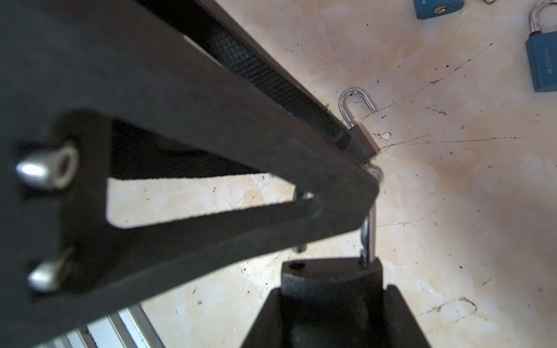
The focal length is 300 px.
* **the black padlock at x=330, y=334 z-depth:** 9 cm
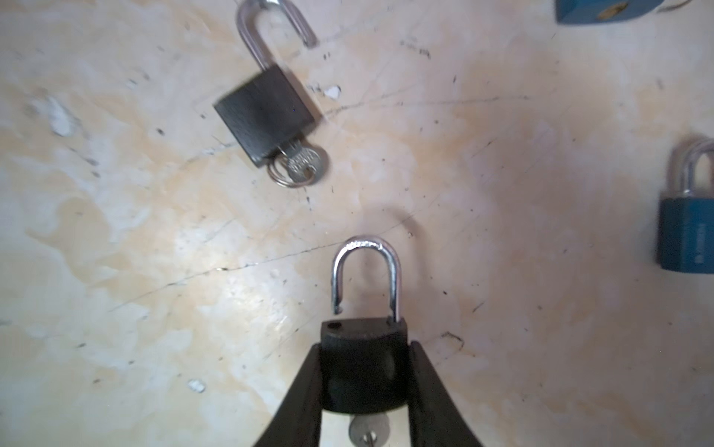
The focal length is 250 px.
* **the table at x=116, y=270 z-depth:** 11 cm
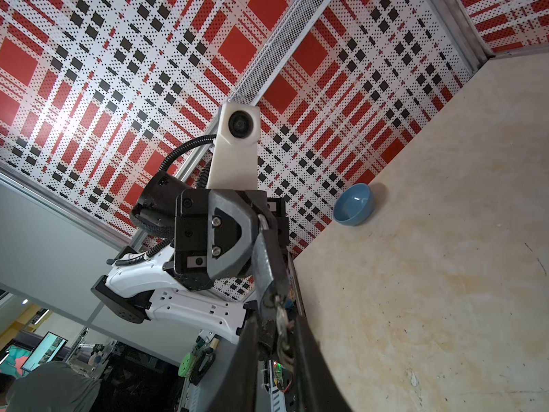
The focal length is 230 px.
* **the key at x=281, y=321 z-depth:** 9 cm
